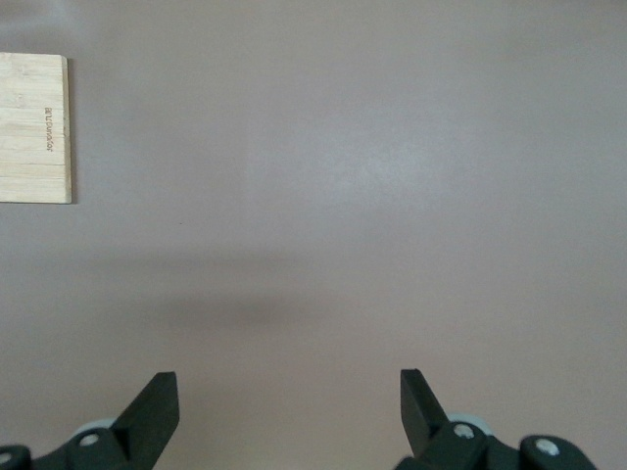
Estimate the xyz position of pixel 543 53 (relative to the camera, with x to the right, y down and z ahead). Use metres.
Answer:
(0.382, -0.309, 0.631)

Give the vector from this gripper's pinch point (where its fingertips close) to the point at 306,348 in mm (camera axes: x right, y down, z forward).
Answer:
(-7, 138, 507)

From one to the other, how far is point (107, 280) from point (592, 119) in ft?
2.888

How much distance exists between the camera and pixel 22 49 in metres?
0.619

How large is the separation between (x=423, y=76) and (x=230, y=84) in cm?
32.3

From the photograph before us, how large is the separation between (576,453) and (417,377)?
5.1 cm

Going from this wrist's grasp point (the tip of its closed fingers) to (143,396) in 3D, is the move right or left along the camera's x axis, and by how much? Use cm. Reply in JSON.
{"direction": "left", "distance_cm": 5.5}

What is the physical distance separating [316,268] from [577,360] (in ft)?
1.645

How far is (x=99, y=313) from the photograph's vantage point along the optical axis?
2.167 ft

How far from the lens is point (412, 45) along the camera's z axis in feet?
2.061

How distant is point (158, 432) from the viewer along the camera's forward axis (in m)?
0.131

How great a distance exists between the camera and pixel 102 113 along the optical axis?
631mm

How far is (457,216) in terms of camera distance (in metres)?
0.654

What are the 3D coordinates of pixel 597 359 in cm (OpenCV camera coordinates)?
(50.9, 22.3, 67.9)

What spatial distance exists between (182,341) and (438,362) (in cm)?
45.6

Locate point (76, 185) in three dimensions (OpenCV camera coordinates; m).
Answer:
(-0.407, -0.087, 0.640)

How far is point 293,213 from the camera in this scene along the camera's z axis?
651 millimetres

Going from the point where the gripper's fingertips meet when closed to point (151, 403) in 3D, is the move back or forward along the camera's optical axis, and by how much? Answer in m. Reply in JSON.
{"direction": "back", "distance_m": 0.038}

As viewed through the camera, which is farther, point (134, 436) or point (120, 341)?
point (120, 341)

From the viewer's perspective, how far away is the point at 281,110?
635 millimetres

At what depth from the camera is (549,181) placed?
2.135ft

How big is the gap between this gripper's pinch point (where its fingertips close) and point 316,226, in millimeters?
495

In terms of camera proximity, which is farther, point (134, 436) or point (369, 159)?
point (369, 159)

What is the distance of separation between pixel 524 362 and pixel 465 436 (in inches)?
27.09
